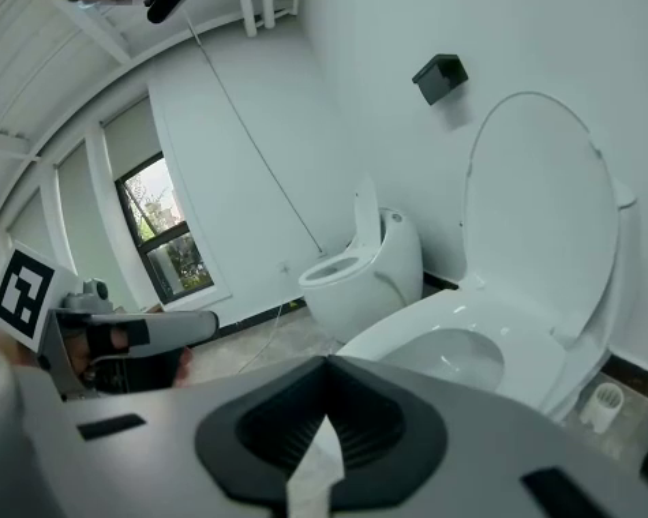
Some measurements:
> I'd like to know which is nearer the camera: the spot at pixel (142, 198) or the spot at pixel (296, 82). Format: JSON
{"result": "spot at pixel (296, 82)"}
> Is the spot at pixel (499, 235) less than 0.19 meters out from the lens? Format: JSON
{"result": false}
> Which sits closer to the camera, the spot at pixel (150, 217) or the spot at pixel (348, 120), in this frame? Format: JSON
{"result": "spot at pixel (348, 120)"}
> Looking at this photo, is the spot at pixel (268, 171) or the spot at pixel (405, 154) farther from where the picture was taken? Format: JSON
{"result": "spot at pixel (268, 171)"}
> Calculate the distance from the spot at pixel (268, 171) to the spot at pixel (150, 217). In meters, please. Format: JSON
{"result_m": 1.31}
